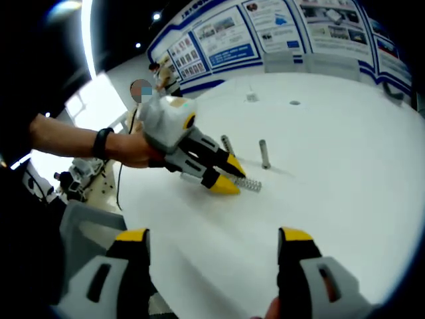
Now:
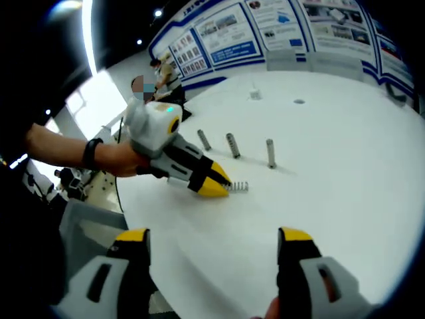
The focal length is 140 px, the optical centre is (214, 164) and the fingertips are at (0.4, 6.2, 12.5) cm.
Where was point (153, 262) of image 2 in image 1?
[153, 262]
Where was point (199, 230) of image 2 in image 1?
[202, 230]
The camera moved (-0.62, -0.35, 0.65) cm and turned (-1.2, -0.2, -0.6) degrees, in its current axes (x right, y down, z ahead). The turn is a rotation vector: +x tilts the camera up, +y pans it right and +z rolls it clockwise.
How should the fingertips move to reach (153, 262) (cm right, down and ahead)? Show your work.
Same point in image 1: (153, 262)
Lens distortion: too large to triangulate
Estimated depth ≈ 17.8 cm
Right of the camera ≈ -10.4 cm
Down from the camera ≈ 16.7 cm
Offset = (right, down, depth) - fingertips = (-10.4, 16.7, 17.8) - (0.4, 6.2, 12.5) = (-10.8, 10.5, 5.3) cm
If I closed now, would that point be between the fingertips? no
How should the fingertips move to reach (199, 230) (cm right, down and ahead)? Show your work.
Same point in image 1: (202, 230)
Lens distortion: small
With the camera's turn undone = (202, 230) rotated by (1.2, 0.2, 0.6) degrees = (202, 226)
Parallax in y = 226 - 230 = -4 px, too small to triangulate
Estimated depth ≈ 20.1 cm
Right of the camera ≈ -2.4 cm
Down from the camera ≈ 10.4 cm
Offset = (right, down, depth) - fingertips = (-2.4, 10.4, 20.1) - (0.4, 6.2, 12.5) = (-2.8, 4.2, 7.6) cm
If I closed now, would that point be between the fingertips? no
